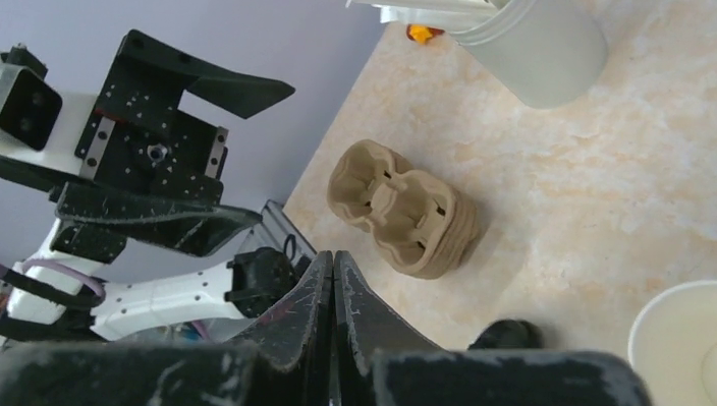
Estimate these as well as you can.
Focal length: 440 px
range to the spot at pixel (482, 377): 1.3 inches
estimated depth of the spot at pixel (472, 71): 23.7 inches
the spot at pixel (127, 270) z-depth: 31.4 inches
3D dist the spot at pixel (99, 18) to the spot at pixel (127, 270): 17.0 inches
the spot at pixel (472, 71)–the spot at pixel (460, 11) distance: 9.2 inches
